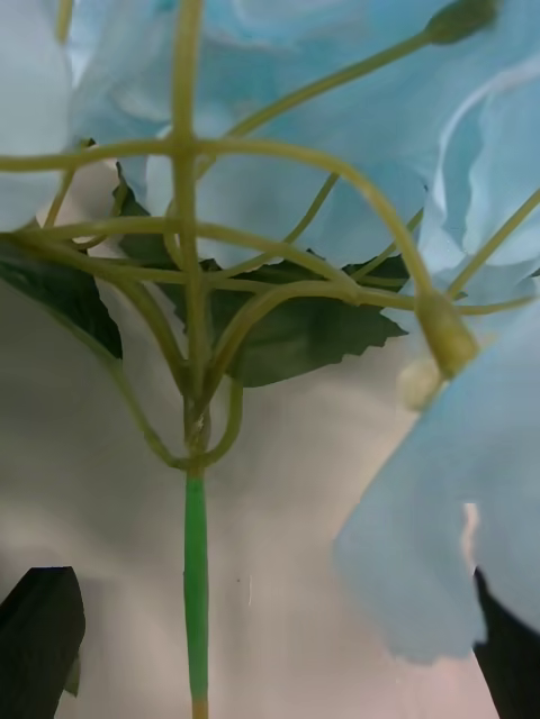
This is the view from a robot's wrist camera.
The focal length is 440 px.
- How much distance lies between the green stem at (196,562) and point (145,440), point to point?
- Roughly 3.3 centimeters in a straight line.
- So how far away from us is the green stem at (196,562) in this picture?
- It's 11.1 centimeters away.
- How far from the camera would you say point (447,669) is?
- 11.0 centimeters, roughly.
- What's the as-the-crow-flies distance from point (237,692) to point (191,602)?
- I get 2.6 centimeters.
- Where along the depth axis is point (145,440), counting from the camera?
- It's about 11.1 centimeters away.
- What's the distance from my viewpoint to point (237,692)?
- Approximately 11.1 centimeters.
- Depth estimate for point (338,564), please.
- Around 11.0 centimeters.
